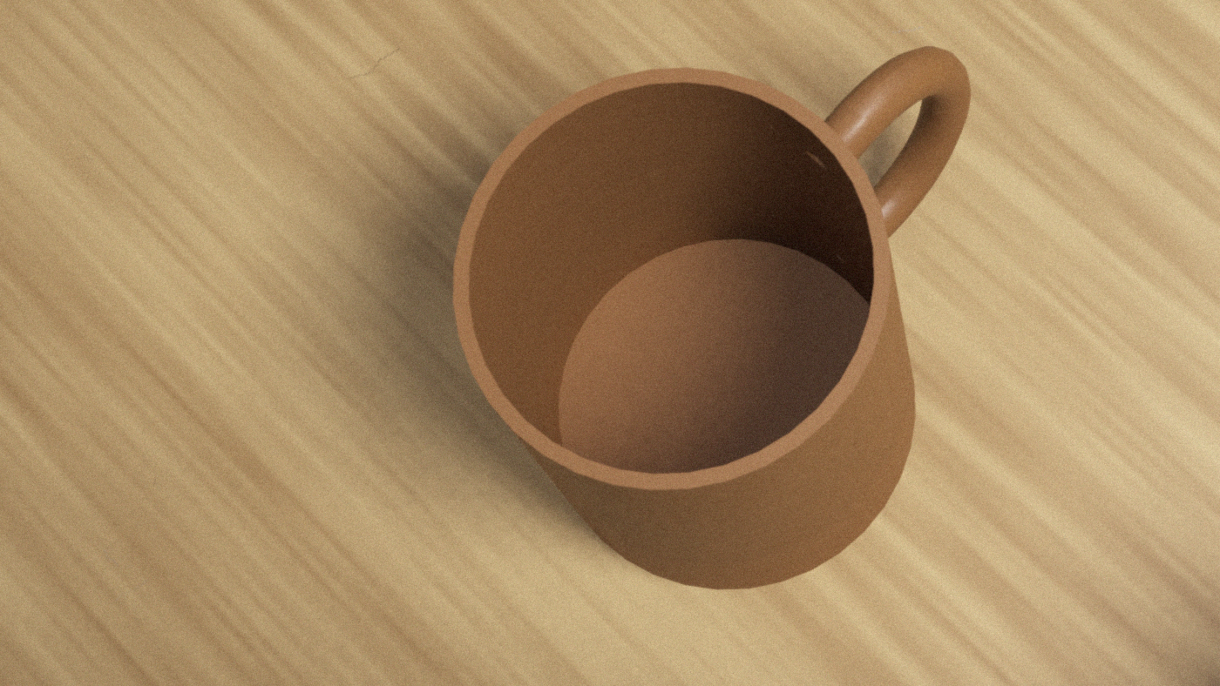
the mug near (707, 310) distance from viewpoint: 601 millimeters
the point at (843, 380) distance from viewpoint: 489 millimeters
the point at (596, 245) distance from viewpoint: 577 millimeters
